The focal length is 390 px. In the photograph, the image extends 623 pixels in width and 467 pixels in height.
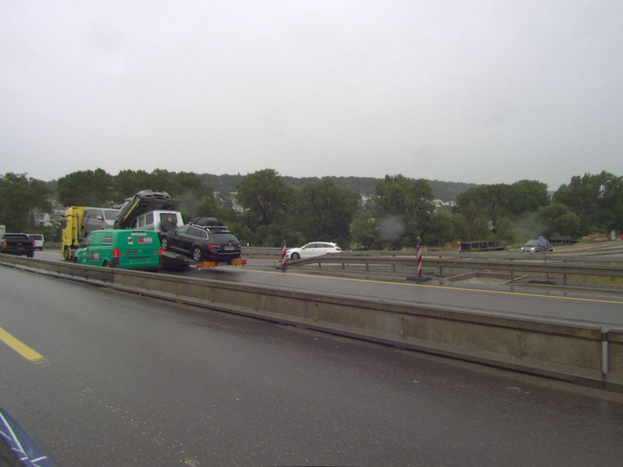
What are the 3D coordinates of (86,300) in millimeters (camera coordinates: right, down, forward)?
(-5624, 1628, 9761)

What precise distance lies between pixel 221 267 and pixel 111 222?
10762 mm

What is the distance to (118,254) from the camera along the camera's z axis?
45.3ft

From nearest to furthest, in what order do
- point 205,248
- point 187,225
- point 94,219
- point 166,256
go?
point 166,256 < point 205,248 < point 187,225 < point 94,219

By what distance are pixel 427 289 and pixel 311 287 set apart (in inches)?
135

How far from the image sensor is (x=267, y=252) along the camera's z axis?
3453 cm

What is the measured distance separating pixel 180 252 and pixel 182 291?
946cm

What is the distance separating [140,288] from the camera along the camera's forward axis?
1042 centimetres

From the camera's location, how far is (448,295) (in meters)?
10.2

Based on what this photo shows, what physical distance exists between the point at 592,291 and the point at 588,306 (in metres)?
0.87

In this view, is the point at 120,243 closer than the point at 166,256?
Yes

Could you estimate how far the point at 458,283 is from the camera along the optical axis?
1290 centimetres

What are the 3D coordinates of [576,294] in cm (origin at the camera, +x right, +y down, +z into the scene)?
(713, 160, 1041)

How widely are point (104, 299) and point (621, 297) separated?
511 inches

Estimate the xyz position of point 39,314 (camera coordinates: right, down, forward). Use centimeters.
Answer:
(-548, 158, 788)

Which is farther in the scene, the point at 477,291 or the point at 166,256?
the point at 166,256

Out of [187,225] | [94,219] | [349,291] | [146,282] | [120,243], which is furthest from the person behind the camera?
[94,219]

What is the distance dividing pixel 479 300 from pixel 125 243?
11552mm

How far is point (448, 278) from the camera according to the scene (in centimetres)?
1400

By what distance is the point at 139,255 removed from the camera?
1402 cm

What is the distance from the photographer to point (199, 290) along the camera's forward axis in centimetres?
852

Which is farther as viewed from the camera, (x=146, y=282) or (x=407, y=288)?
(x=407, y=288)

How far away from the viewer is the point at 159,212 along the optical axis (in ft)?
68.6
